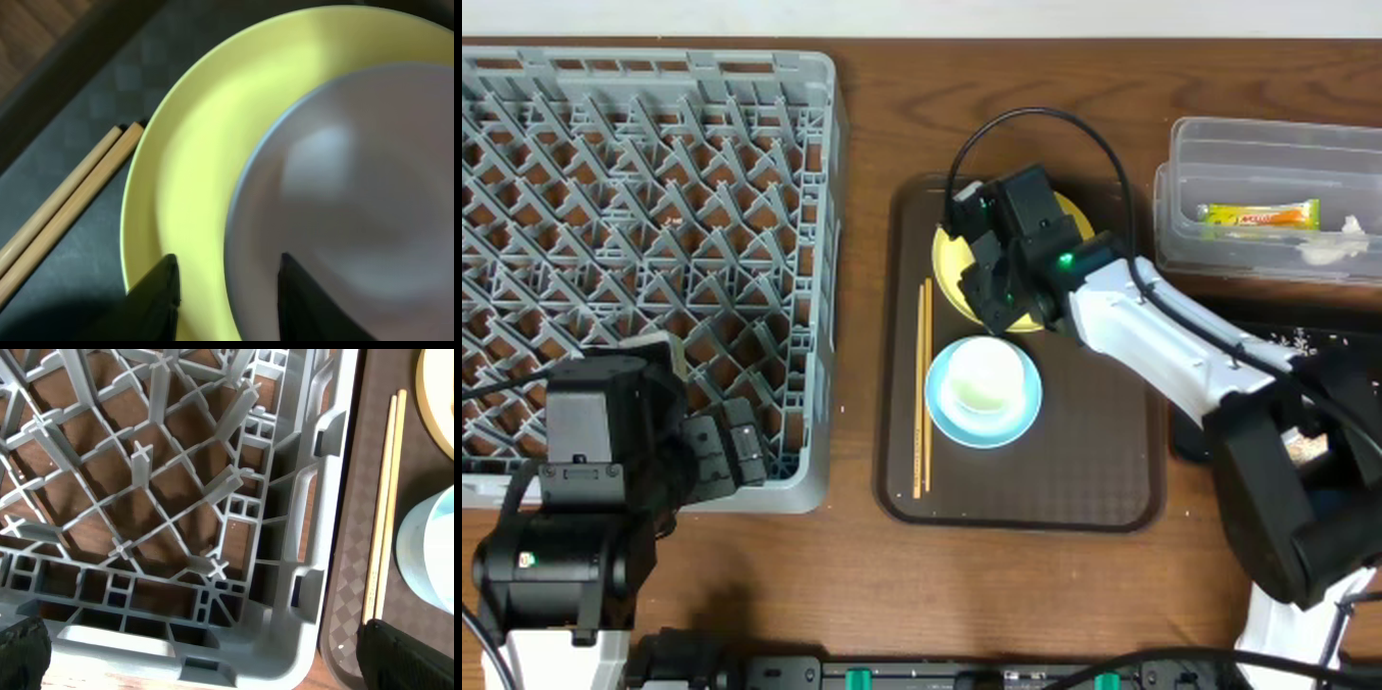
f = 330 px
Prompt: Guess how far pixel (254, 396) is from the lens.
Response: 208 millimeters

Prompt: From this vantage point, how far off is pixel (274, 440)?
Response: 282 millimeters

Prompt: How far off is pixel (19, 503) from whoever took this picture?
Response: 235 millimeters

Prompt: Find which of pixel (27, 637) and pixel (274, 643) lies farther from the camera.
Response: Pixel (274, 643)

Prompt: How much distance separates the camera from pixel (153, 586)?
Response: 251 millimeters

